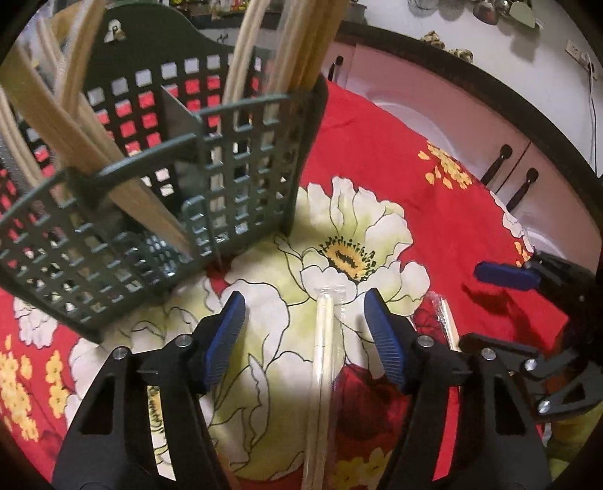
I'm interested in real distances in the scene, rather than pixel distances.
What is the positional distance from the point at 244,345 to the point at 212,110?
11.4 centimetres

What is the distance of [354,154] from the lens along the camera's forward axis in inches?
9.43

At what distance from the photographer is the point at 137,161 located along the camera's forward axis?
62 mm

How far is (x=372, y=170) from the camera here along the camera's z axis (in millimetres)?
228

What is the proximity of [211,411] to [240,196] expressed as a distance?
0.118 meters

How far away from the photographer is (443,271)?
0.553ft

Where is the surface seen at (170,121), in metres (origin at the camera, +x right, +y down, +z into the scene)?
(-0.068, -0.062, 0.096)

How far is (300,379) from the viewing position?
110 millimetres

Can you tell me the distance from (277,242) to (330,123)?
0.652 feet

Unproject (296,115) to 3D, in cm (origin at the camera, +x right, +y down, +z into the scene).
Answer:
(-0.2, -5.8, 9.8)

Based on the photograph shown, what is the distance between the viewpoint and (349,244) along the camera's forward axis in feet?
0.558

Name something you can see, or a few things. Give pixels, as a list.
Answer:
- dark green lattice utensil basket (158,196)

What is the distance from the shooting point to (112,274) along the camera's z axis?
0.087 m

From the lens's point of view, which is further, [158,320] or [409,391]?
[158,320]

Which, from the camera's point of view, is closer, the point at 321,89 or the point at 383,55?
the point at 321,89

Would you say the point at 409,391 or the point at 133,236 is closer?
the point at 409,391

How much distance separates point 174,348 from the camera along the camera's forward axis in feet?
0.223

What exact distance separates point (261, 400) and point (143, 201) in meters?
0.111
